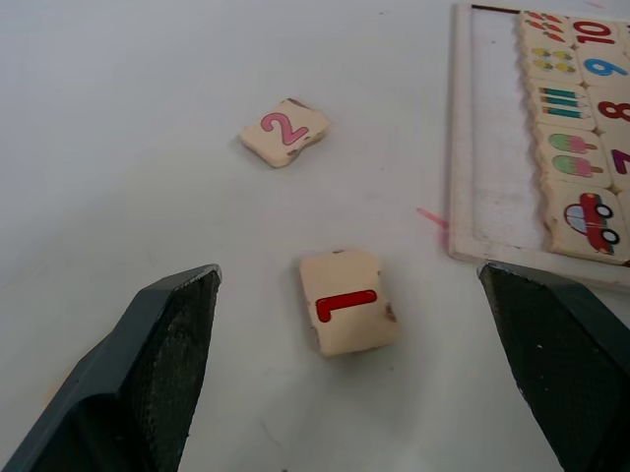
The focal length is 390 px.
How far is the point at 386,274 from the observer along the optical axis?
0.136 metres

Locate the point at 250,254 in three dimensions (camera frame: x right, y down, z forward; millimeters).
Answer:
(-23, 7, 138)

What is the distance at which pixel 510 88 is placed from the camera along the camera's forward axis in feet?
0.641

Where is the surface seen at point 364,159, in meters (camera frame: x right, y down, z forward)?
(0.021, -0.032, 0.166)

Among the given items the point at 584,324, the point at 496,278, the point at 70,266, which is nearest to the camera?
the point at 584,324

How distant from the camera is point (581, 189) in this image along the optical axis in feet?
0.512

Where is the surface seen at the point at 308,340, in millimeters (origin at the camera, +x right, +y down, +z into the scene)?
(-2, 33, 121)

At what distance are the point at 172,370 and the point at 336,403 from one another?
0.189 feet

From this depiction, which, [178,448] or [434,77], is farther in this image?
[434,77]

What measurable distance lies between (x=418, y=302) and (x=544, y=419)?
5.8cm

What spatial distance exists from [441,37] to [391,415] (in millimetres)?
209

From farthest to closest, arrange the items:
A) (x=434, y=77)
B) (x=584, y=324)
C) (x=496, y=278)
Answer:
(x=434, y=77), (x=496, y=278), (x=584, y=324)

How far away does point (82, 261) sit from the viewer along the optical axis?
0.438 feet

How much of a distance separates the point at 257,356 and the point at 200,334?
1.45 inches

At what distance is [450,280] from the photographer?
0.135 meters

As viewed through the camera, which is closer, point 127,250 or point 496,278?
point 496,278

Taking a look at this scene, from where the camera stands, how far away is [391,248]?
142mm

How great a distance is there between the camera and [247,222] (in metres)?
0.146

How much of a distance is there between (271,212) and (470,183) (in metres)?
0.081

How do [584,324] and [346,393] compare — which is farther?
[346,393]

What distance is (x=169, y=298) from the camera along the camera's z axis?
72 millimetres

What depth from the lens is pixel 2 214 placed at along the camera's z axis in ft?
0.469

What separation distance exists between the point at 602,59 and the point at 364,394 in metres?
0.227
